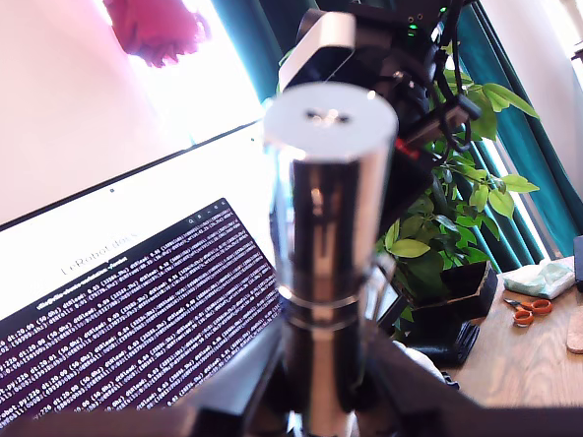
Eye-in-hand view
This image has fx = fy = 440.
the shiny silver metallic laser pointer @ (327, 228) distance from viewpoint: 69 millimetres
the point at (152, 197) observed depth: 477 millimetres
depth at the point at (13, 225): 402 millimetres
